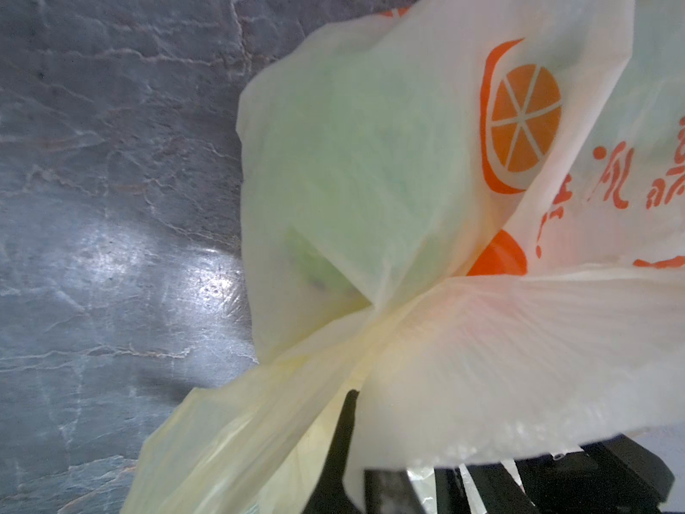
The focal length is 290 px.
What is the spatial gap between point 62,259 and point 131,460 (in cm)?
10.4

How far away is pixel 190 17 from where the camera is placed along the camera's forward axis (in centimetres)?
9.1

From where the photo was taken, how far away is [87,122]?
94mm

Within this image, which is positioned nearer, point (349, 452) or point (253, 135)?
point (349, 452)

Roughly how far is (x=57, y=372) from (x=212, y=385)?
0.058 m

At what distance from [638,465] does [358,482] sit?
13.1 centimetres

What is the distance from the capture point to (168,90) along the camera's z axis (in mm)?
97

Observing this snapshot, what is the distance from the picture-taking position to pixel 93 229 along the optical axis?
10.7 cm

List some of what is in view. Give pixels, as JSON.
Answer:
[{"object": "plastic bag", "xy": [399, 177]}]

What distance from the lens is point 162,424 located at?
15.1 cm

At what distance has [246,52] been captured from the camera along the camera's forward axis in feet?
0.324

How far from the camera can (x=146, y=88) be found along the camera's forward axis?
9.5cm

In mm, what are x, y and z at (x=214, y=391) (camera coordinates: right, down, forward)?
(-62, 61, 149)

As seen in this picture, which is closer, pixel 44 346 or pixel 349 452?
pixel 349 452

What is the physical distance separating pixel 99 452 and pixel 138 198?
118mm

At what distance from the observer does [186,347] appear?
13.8 centimetres

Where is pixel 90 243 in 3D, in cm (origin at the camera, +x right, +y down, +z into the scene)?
(-8.8, -0.5, 10.8)

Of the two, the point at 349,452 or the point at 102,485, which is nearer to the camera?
the point at 349,452
